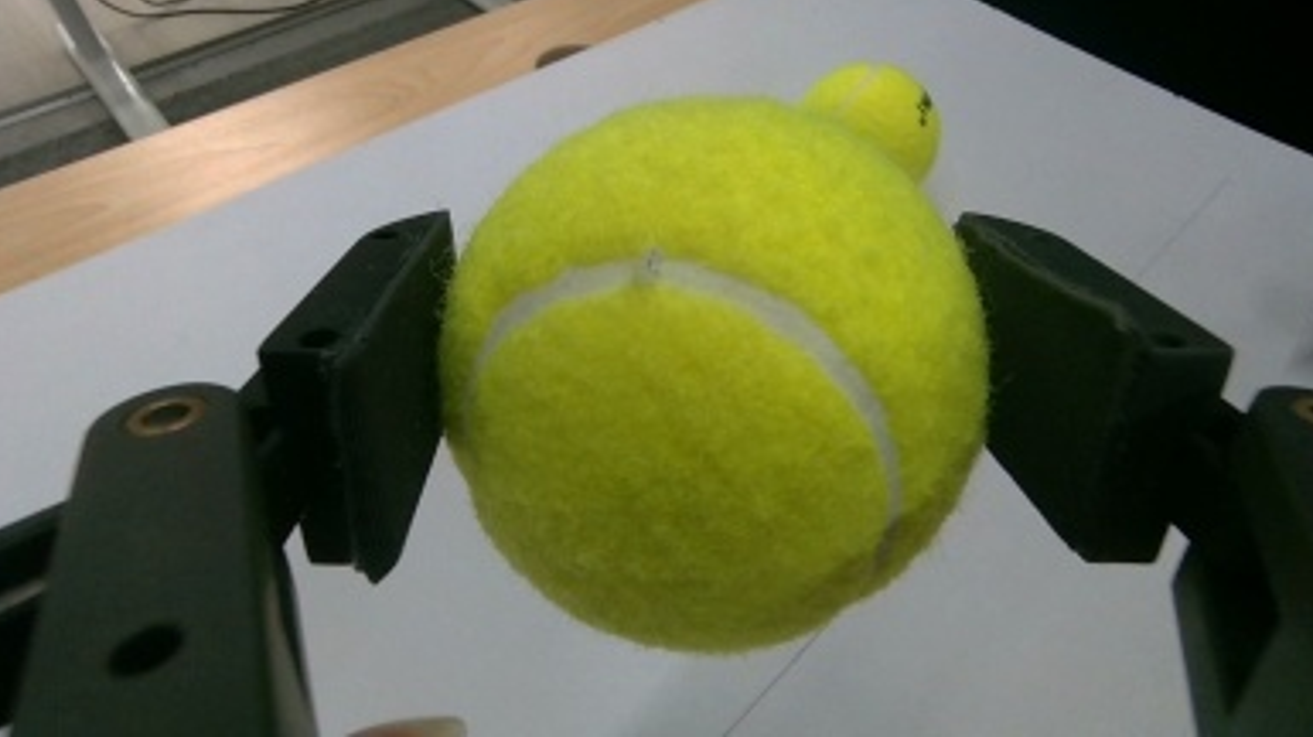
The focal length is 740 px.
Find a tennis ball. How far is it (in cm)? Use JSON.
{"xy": [711, 353], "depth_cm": 7.5}
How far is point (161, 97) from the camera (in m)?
1.50
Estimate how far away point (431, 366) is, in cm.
9.7
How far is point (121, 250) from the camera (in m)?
0.31
